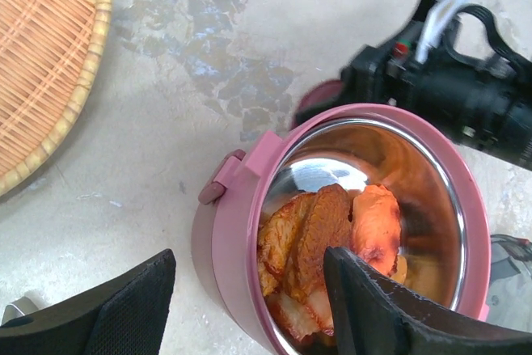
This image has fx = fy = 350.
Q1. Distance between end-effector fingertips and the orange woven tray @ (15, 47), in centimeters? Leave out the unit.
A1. 23.9

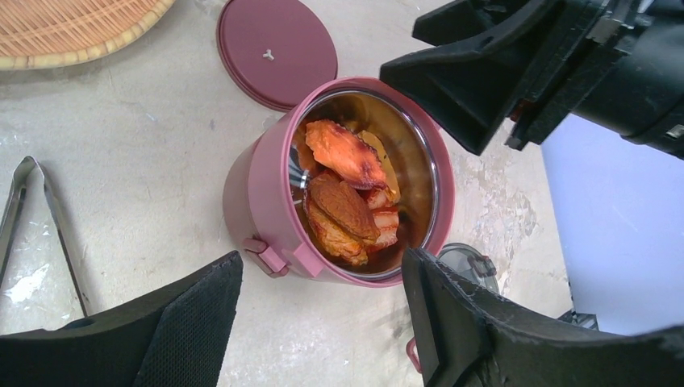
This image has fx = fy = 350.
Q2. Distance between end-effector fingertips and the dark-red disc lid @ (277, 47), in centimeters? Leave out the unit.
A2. 30.5

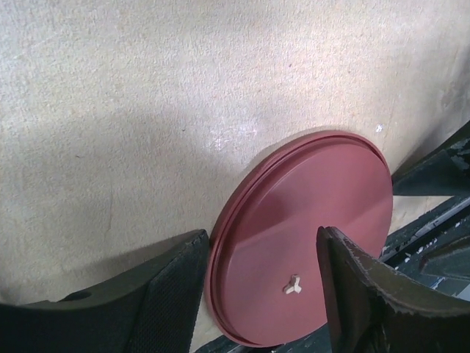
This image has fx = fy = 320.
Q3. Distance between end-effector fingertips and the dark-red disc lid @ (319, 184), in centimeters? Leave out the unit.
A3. 4.2

